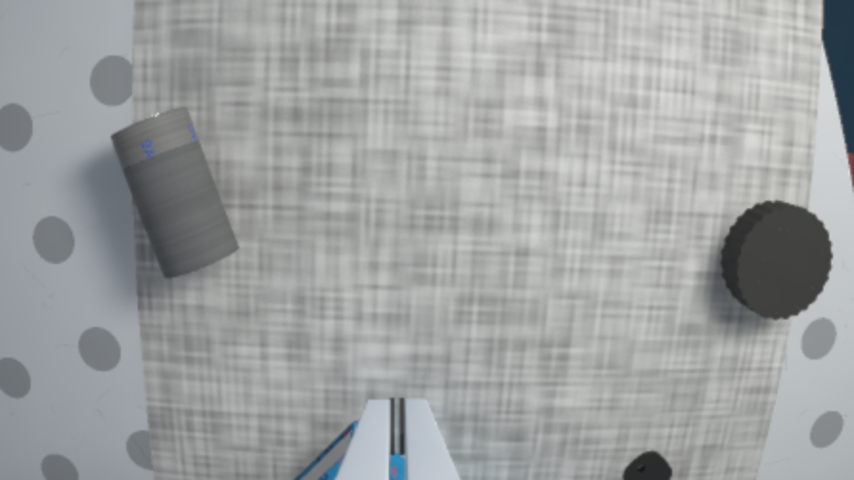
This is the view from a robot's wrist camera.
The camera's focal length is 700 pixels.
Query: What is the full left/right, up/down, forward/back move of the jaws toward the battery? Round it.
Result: To get to the battery: 0.08 metres to the left, 0.04 metres up and 0.10 metres forward.
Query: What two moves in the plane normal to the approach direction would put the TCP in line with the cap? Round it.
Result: It needs 0.17 metres to the right and 0.01 metres up.
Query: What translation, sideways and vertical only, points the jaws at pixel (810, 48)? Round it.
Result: Slide 0.19 metres to the right and 0.10 metres up.
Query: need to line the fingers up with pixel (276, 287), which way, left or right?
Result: From what I can see, left.
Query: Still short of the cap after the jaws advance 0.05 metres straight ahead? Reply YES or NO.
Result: YES.
